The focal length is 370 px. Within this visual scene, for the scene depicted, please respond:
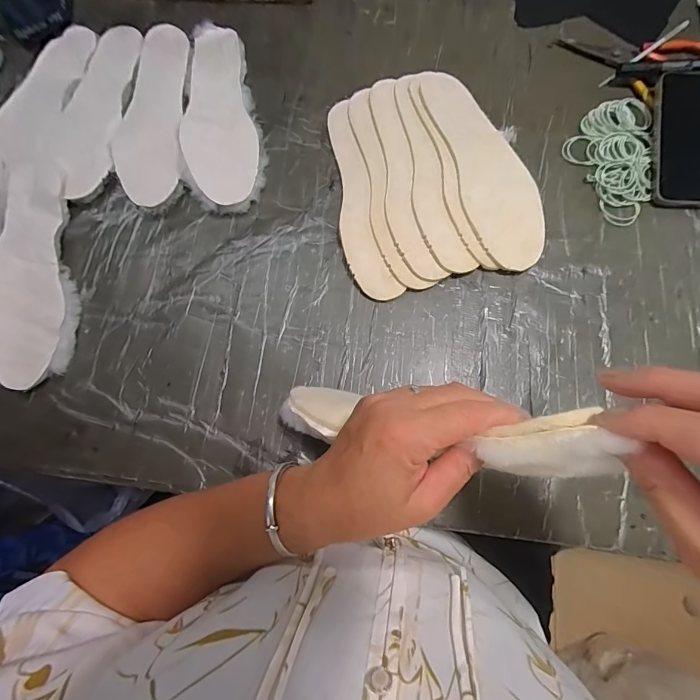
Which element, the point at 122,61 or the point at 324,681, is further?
the point at 122,61

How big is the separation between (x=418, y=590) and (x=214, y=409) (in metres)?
0.27

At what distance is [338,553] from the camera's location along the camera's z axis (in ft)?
0.83

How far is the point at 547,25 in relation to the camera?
0.49 meters

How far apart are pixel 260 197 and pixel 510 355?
352mm

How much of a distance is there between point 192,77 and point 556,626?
4.829ft

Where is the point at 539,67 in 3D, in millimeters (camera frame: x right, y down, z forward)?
(246, -367, 480)

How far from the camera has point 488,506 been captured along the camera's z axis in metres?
0.36

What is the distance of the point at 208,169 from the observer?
0.44m

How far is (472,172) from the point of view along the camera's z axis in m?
0.43

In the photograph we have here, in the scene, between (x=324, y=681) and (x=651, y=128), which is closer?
(x=324, y=681)

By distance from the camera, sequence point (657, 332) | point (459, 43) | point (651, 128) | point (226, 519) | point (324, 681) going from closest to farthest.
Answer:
point (324, 681)
point (226, 519)
point (657, 332)
point (651, 128)
point (459, 43)

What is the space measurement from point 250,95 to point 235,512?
0.51 meters

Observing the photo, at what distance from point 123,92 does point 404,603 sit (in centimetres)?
66.4

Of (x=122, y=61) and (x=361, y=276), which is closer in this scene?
(x=361, y=276)

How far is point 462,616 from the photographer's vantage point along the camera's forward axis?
0.22 meters

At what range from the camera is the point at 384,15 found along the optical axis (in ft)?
1.69

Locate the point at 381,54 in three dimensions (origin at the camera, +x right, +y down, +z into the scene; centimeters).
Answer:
(4.2, -40.1, 50.1)

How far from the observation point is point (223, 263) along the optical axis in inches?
17.50

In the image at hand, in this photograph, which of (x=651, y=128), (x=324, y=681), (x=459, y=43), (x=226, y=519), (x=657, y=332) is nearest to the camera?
(x=324, y=681)

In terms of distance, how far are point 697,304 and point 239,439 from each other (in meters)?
0.51

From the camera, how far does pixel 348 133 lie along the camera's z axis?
465 mm

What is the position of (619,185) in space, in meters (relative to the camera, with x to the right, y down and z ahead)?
(0.311, -0.190, 0.427)
